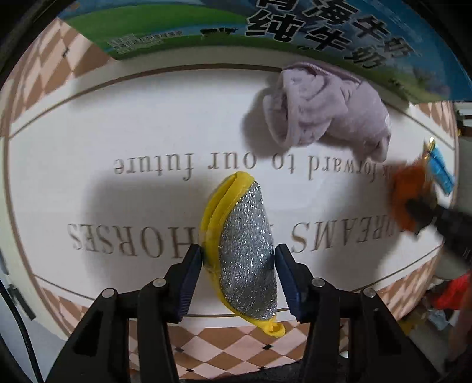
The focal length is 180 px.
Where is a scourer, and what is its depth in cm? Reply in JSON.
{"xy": [246, 250], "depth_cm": 8.6}
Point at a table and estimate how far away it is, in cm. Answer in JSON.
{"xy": [118, 124], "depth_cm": 9.6}
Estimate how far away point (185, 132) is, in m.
0.103
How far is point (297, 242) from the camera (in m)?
0.128
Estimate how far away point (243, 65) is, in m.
0.095
